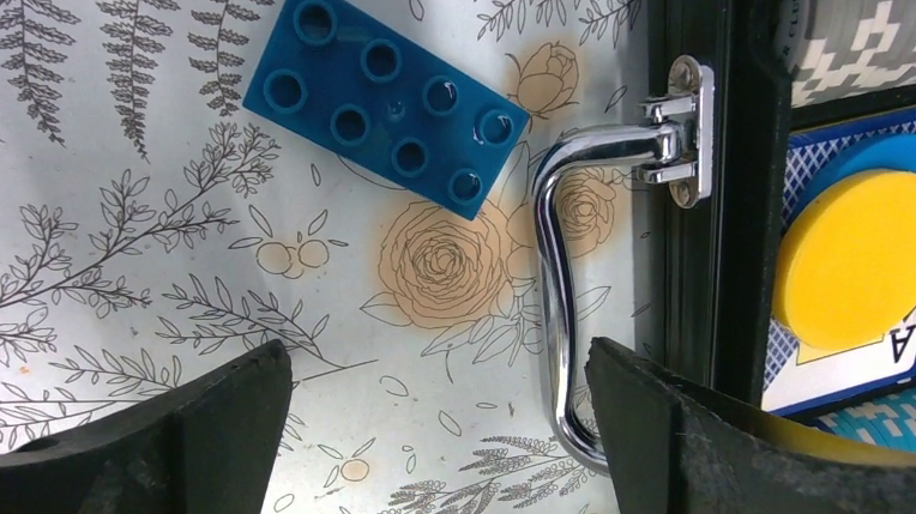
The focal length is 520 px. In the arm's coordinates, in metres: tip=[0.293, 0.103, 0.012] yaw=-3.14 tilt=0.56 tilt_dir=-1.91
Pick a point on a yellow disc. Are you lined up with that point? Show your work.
Yellow disc: at (861, 249)
Going straight down, the gripper lands at: (431, 332)
Error right in the picture ≈ 0.105 m
Error up in the picture ≈ 0.031 m
Picture right, in the arm's axes = (cos(yaw), sin(yaw)) = (cos(-3.14), sin(-3.14)) = (-1.000, -0.002)
Picture up, in the arm's axes = (-sin(yaw), cos(yaw)) = (0.002, -1.000)
Move = error right · picture right + error up · picture up = 0.105 · (-1.000, -0.002) + 0.031 · (0.002, -1.000) = (-0.105, -0.031) m
Goal = tip + move = (0.293, 0.103) + (-0.105, -0.031) = (0.188, 0.072) m
Distance to move = √((-0.105)² + (-0.031)²) = 0.109 m
Lined up (within 0.02 m)? 0.109 ≥ 0.02, so no
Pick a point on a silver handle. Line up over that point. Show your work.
Silver handle: at (660, 146)
Going straight down, the gripper lands at: (431, 332)
Error right in the picture ≈ 0.049 m
Error up in the picture ≈ 0.057 m
Picture right, in the arm's axes = (cos(yaw), sin(yaw)) = (cos(-3.14), sin(-3.14)) = (-1.000, -0.002)
Picture up, in the arm's axes = (-sin(yaw), cos(yaw)) = (0.002, -1.000)
Move = error right · picture right + error up · picture up = 0.049 · (-1.000, -0.002) + 0.057 · (0.002, -1.000) = (-0.049, -0.057) m
Goal = tip + move = (0.293, 0.103) + (-0.049, -0.057) = (0.244, 0.046) m
Distance to move = √((-0.049)² + (-0.057)²) = 0.075 m
Already lined up (within 0.02 m)? 0.075 ≥ 0.02, so no
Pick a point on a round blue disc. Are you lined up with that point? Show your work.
Round blue disc: at (901, 152)
Going straight down, the gripper lands at: (431, 332)
Error right in the picture ≈ 0.116 m
Error up in the picture ≈ 0.054 m
Picture right, in the arm's axes = (cos(yaw), sin(yaw)) = (cos(-3.14), sin(-3.14)) = (-1.000, -0.002)
Picture up, in the arm's axes = (-sin(yaw), cos(yaw)) = (0.002, -1.000)
Move = error right · picture right + error up · picture up = 0.116 · (-1.000, -0.002) + 0.054 · (0.002, -1.000) = (-0.116, -0.054) m
Goal = tip + move = (0.293, 0.103) + (-0.116, -0.054) = (0.177, 0.049) m
Distance to move = √((-0.116)² + (-0.054)²) = 0.128 m
Lined up (within 0.02 m)? 0.128 ≥ 0.02, so no
